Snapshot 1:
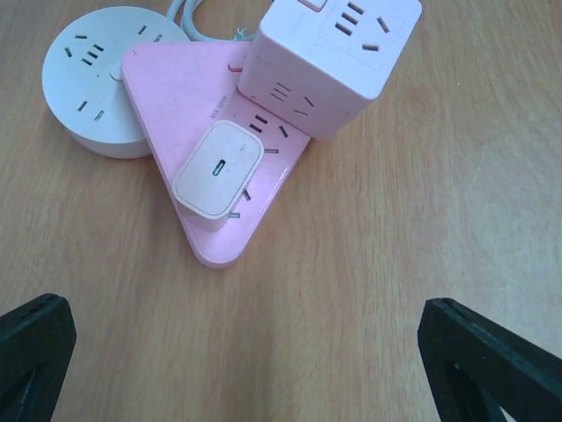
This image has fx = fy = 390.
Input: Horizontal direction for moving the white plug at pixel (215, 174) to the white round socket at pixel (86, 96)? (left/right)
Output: left
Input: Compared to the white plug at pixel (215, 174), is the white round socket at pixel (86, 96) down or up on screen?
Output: up
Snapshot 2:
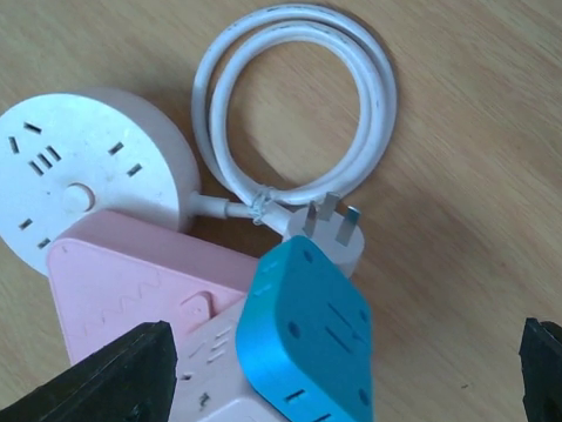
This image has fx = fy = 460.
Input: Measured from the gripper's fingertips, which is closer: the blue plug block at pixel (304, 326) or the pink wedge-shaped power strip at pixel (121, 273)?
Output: blue plug block
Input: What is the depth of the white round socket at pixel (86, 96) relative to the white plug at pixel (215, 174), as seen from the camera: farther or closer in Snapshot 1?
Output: farther
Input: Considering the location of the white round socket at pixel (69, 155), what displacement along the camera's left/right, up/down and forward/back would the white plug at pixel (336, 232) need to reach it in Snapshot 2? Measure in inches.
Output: left: 4.9; up: 1.4; forward: 0.4
